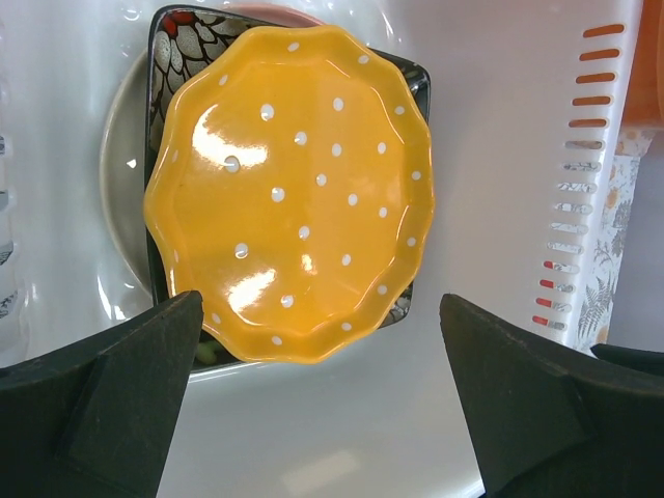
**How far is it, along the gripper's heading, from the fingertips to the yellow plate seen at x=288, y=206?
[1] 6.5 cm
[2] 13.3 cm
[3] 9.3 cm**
3

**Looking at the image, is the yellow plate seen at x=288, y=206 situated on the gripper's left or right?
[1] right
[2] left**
2

